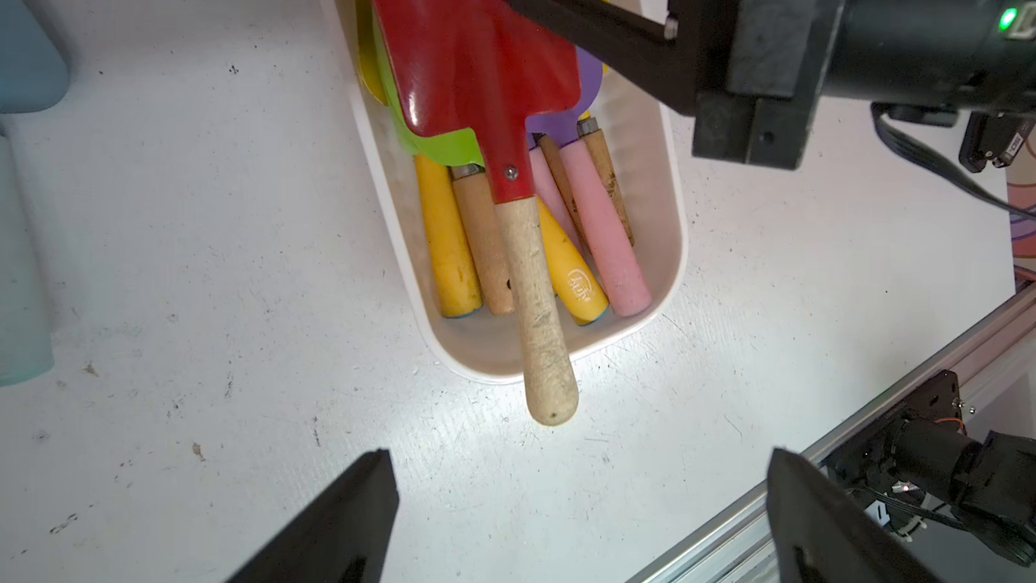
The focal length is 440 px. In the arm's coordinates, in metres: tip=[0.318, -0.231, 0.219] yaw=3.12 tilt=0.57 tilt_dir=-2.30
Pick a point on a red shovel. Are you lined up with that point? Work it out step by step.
Red shovel: at (464, 14)
Going straight down, the gripper lands at: (461, 307)
Error right in the picture ≈ -0.012 m
Error up in the picture ≈ 0.119 m
Picture right, in the arm's axes = (cos(yaw), sin(yaw)) = (cos(3.12), sin(3.12)) = (-1.000, 0.022)
Picture up, in the arm's axes = (-sin(yaw), cos(yaw)) = (-0.022, -1.000)
Move = error right × picture right + error up × picture up = -0.012 × (-1.000, 0.022) + 0.119 × (-0.022, -1.000) = (0.009, -0.119) m
New position = tip + move = (0.318, -0.231) + (0.009, -0.119) = (0.327, -0.350) m
Distance to move = √(0.009² + (-0.119)²) = 0.119 m
Lined up (within 0.02 m)? 0.119 ≥ 0.02, so no
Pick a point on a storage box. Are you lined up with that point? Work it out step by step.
Storage box: at (664, 212)
Going straight down, the gripper lands at: (461, 307)
Error right in the picture ≈ 0.122 m
Error up in the picture ≈ 0.052 m
Picture right, in the arm's axes = (cos(yaw), sin(yaw)) = (cos(3.12), sin(3.12)) = (-1.000, 0.022)
Picture up, in the arm's axes = (-sin(yaw), cos(yaw)) = (-0.022, -1.000)
Move = error right × picture right + error up × picture up = 0.122 × (-1.000, 0.022) + 0.052 × (-0.022, -1.000) = (-0.123, -0.049) m
New position = tip + move = (0.318, -0.231) + (-0.123, -0.049) = (0.195, -0.280) m
Distance to move = √((-0.123)² + (-0.049)²) = 0.132 m
Lined up (within 0.02 m)? 0.132 ≥ 0.02, so no
